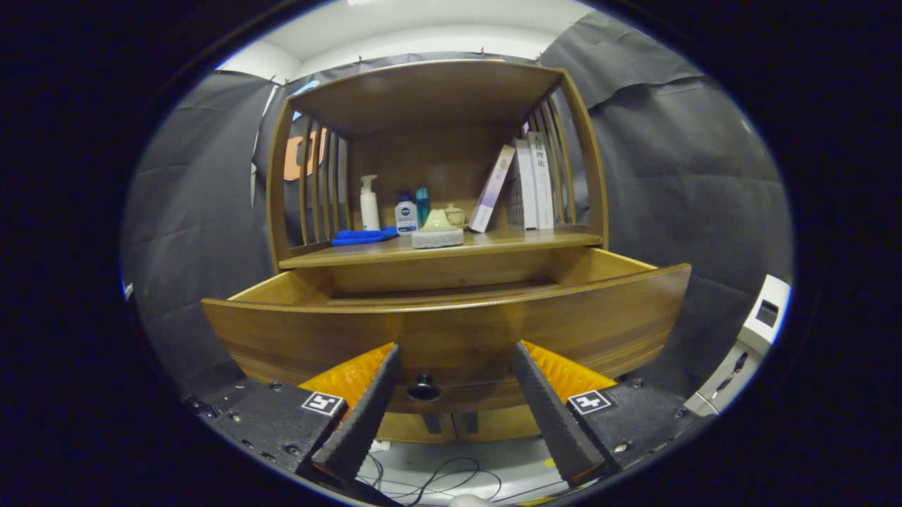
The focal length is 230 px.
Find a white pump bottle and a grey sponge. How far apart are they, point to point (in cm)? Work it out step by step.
White pump bottle: pixel (368, 204), depth ≈ 55.5 cm
Grey sponge: pixel (438, 239), depth ≈ 31.1 cm
Gap in the image plane ≈ 24.6 cm
Depth gap = 55.5 - 31.1 = 24.4 cm
Straight-line distance = sqrt(gap in the image plane^2 + depth gap^2) = sqrt(24.6^2 + 24.4^2) = 34.6 cm
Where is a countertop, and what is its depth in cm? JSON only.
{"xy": [508, 243], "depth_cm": 31.9}
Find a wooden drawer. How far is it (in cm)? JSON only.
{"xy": [451, 331], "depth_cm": 13.7}
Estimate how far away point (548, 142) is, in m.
0.43
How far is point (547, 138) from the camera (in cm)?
42.7
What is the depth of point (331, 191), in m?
0.53
